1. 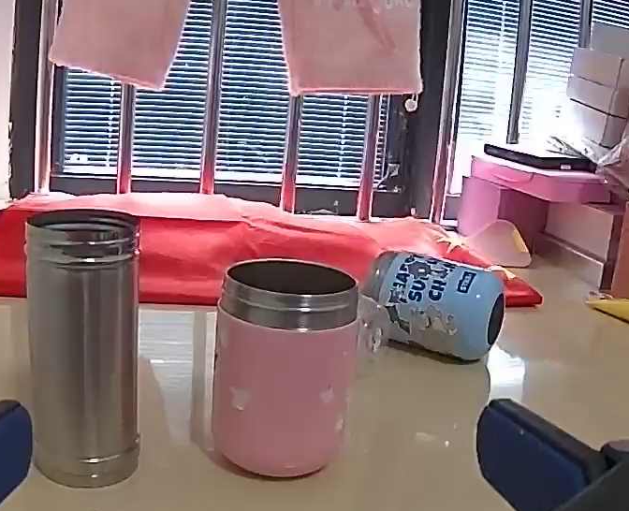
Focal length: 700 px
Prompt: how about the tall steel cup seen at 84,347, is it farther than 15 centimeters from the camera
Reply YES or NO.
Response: YES

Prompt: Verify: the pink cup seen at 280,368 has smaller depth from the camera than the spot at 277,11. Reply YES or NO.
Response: YES

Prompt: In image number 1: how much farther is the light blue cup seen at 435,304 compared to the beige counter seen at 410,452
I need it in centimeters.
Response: The light blue cup seen at 435,304 sits 14.3 centimeters further back.

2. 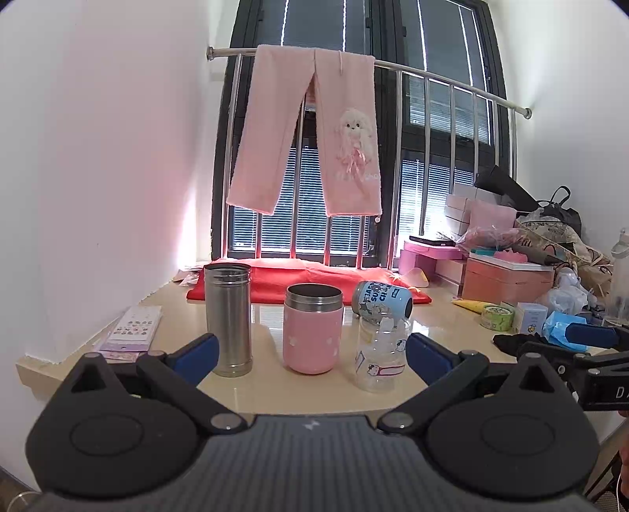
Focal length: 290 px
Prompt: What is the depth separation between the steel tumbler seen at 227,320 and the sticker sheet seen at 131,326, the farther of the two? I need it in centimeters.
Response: The sticker sheet seen at 131,326 is farther by 11.0 centimeters.

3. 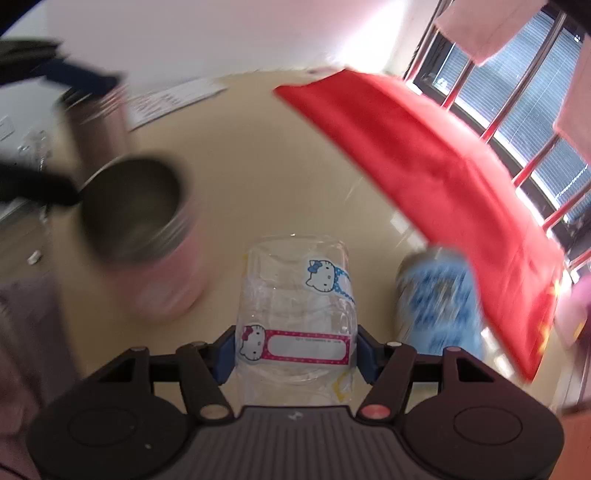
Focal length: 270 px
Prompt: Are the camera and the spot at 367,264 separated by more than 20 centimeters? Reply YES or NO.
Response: YES

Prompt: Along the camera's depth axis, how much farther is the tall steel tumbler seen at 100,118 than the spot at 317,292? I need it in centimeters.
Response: Something like 2.7 centimeters.

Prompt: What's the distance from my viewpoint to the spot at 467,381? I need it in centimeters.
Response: Approximately 7.3 centimeters.

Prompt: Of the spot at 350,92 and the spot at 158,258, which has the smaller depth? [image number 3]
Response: Looks like the spot at 158,258.

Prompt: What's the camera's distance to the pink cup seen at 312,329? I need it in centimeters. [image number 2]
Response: Looks like 36.8 centimeters.

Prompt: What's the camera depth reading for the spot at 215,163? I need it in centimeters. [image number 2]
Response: 109.4 centimeters or so.

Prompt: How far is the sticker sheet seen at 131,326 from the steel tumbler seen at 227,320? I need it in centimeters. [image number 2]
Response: Around 26.6 centimeters, point to point.

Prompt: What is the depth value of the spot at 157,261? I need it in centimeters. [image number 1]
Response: Roughly 77.6 centimeters.

